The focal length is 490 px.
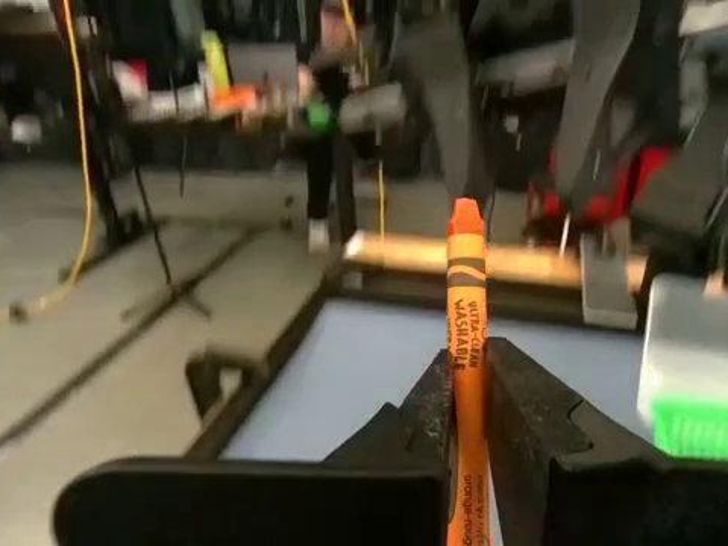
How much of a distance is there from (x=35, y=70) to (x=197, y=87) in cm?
61.7

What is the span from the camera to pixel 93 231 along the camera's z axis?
2904 millimetres

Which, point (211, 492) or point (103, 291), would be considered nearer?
point (211, 492)

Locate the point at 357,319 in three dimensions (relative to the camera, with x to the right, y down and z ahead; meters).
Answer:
(-0.006, 0.050, 0.533)

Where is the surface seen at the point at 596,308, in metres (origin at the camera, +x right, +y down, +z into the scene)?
(0.239, 0.037, 0.485)

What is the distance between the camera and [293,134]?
68.95 inches

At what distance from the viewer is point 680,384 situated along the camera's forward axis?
406 millimetres

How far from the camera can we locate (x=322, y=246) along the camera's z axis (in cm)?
251.5

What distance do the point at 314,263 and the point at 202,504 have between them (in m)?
2.409

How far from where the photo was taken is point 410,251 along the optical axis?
65.0 cm

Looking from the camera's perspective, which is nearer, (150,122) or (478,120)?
(478,120)

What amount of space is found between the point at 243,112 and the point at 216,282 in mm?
831

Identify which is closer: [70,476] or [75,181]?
[70,476]

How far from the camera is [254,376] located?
440mm

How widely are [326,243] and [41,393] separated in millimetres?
1302

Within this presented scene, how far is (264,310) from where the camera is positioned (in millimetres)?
2092

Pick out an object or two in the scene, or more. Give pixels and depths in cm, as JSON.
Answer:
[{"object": "orange crayon", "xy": [466, 342], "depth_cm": 9.7}]

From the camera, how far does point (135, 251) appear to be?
8.806 ft
